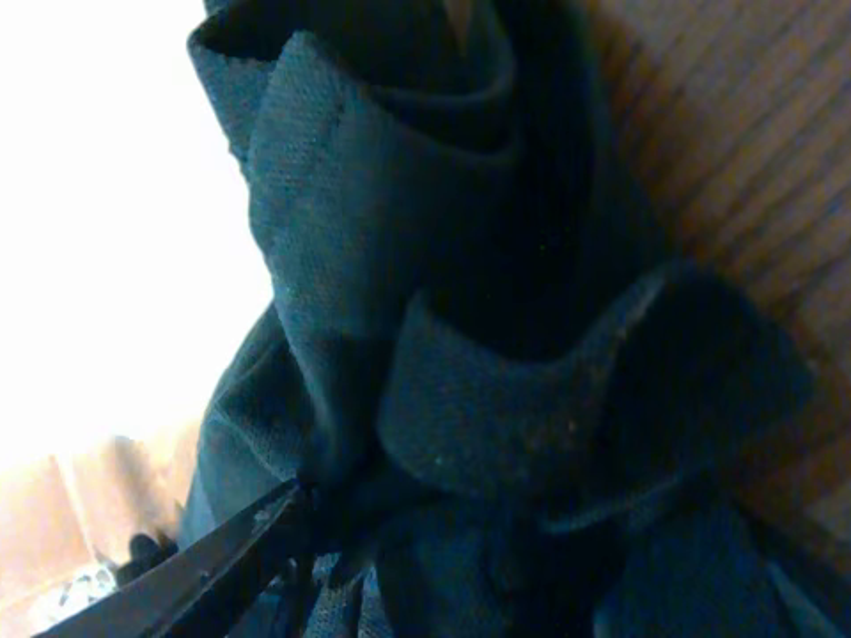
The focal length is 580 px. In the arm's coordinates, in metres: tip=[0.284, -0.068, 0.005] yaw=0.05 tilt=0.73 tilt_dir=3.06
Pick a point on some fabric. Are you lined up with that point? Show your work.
Fabric: at (502, 371)
Spot straight below the gripper: (505, 527)
Offset right in the image ~ 0.010 m
Offset up in the image ~ 0.036 m
Image right, in the arm's axes = (cos(yaw), sin(yaw)) = (cos(0.05), sin(0.05)) = (0.999, 0.050)
Image up, in the arm's axes = (-sin(yaw), cos(yaw)) = (-0.050, 0.999)
Move = offset right * image right + offset up * image up = 0.010 * (0.999, 0.050) + 0.036 * (-0.050, 0.999) = (0.008, 0.036) m
Target = tip + move = (0.284, -0.068) + (0.008, 0.036) = (0.292, -0.032) m
Length of the move = sqrt(0.008**2 + 0.036**2) = 0.037 m
Lined up (within 0.02 m)? 0.037 >= 0.02, so no
